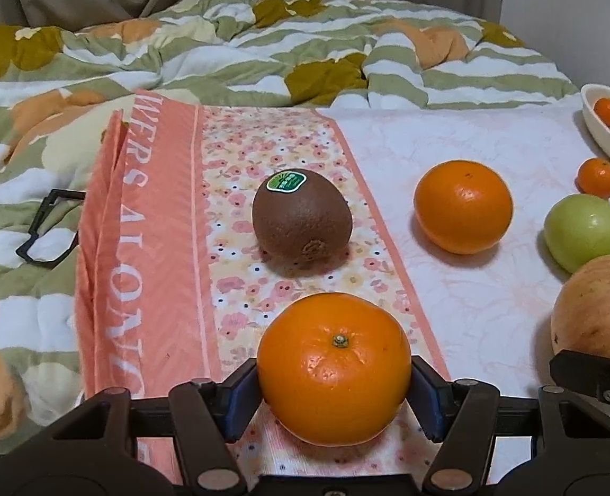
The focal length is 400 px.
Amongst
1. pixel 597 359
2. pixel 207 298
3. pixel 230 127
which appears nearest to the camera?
pixel 597 359

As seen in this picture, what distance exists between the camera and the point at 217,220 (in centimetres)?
24.4

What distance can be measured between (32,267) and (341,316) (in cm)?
50.9

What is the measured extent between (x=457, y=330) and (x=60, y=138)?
649 mm

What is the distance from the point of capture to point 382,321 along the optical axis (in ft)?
0.439

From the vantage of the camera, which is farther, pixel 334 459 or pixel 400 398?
pixel 334 459

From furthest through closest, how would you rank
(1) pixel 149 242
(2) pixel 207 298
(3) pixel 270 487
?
(1) pixel 149 242
(2) pixel 207 298
(3) pixel 270 487

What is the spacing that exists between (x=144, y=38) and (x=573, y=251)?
94.6cm

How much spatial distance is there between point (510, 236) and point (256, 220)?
166mm

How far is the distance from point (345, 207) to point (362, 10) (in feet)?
3.311

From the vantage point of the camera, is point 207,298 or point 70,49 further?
point 70,49

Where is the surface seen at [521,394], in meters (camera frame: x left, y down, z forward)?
(-0.112, 0.075, 0.173)

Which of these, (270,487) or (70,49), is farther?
(70,49)

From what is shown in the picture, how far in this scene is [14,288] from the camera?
42.6 cm

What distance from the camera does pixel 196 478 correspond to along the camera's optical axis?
2.40 inches

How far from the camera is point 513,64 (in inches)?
32.76

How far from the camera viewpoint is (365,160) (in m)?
0.285

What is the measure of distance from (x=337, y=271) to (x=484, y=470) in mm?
166

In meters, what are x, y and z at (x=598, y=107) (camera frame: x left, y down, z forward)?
(-0.332, -0.171, 0.343)

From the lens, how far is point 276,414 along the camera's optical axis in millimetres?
128

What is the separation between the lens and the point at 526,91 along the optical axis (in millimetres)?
757

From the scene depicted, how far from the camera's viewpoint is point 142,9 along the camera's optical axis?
103.6 centimetres

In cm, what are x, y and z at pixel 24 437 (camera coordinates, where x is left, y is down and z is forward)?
(39.3, 24.6, 39.4)
